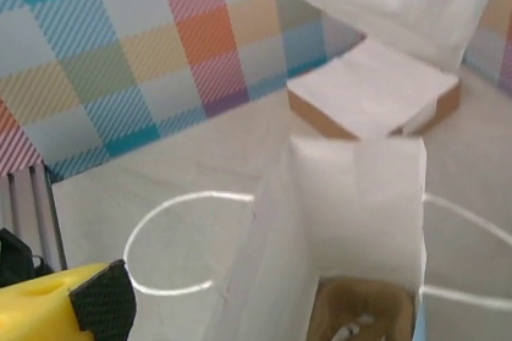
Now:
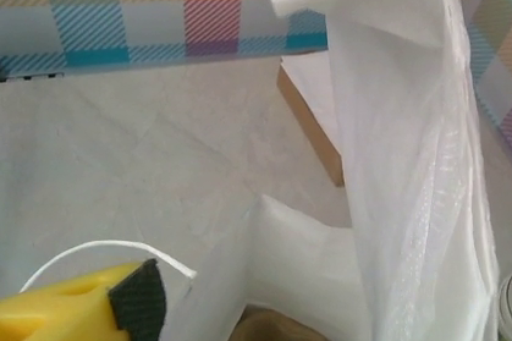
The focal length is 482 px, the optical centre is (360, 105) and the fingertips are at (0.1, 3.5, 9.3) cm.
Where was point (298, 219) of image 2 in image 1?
[325, 147]
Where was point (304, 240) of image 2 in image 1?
[338, 167]
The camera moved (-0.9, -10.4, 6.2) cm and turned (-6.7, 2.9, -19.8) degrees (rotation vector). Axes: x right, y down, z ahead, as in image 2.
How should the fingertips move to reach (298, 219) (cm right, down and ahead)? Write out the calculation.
Same point in image 1: (325, 147)
Lens distortion: small
With the camera's turn undone = (325, 147) rotated by (6.7, -2.9, 19.8) degrees = (298, 73)
Disparity in y = 73 - 219 = -146 px
Pixels from centre = 73 - 105 = -32 px
Depth = (focal length * move down - pixels from centre * move ahead) / disparity = (482 * (-10.4) - (-32) * 6.2) / (-146) = (-5012.8 - (-198.4)) / (-146) = -4814.4 / (-146) = 33.0 cm
Right of the camera = (x - centre x) * depth / focal length = (298 - 360) * 33.0 / 482 = -4.2 cm
Down from the camera = (y - centre y) * depth / focal length = (219 - 105) * 33.0 / 482 = 7.8 cm
From the fingertips = (right, down, depth) - fingertips = (-4.2, 7.8, 33.0) - (0.1, 3.5, 9.3) = (-4.3, 4.3, 23.7) cm
Would closing now pinch that exact spot? no
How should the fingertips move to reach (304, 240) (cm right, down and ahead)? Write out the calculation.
Same point in image 1: (338, 167)
Lens distortion: small
With the camera's turn undone = (338, 167) rotated by (6.7, -2.9, 19.8) degrees = (304, 96)
Disparity in y = 96 - 240 = -144 px
Pixels from centre = 96 - 105 = -9 px
Depth = (focal length * move down - pixels from centre * move ahead) / disparity = (482 * (-10.4) - (-9) * 6.2) / (-144) = (-5012.8 - (-55.8)) / (-144) = -4957 / (-144) = 34.4 cm
Right of the camera = (x - centre x) * depth / focal length = (304 - 360) * 34.4 / 482 = -4.0 cm
Down from the camera = (y - centre y) * depth / focal length = (240 - 105) * 34.4 / 482 = 9.6 cm
From the fingertips = (right, down, depth) - fingertips = (-4.0, 9.6, 34.4) - (0.1, 3.5, 9.3) = (-4.1, 6.1, 25.1) cm
Would closing now pinch that exact spot? no
